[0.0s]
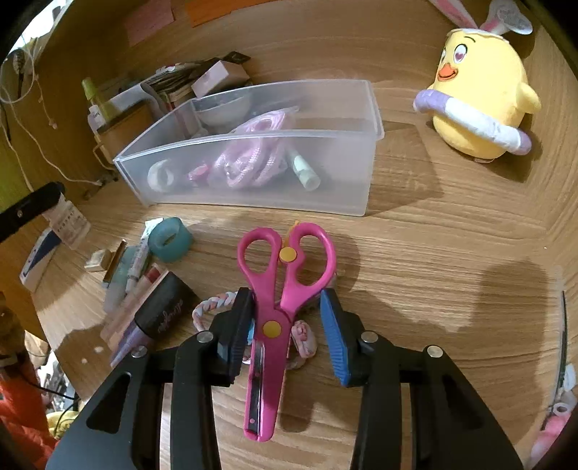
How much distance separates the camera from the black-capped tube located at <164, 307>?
12.4 cm.
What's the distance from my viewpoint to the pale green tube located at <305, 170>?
14.9 cm.
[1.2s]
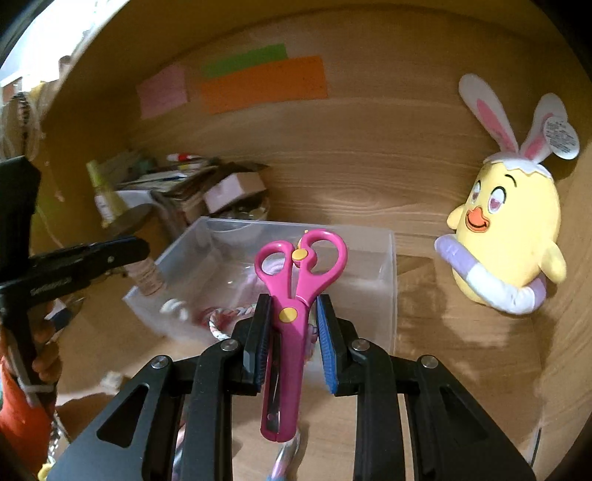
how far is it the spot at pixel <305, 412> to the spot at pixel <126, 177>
50.2 cm.
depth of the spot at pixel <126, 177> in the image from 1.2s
36.6 cm.
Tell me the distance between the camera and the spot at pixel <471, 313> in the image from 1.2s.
20.4 cm.
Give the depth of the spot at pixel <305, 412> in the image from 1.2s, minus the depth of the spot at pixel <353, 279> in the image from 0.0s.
2.4 cm.
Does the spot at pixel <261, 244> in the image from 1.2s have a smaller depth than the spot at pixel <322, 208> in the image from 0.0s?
No.
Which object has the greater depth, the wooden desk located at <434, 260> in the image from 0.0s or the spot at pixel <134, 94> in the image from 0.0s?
The spot at pixel <134, 94> in the image from 0.0s.
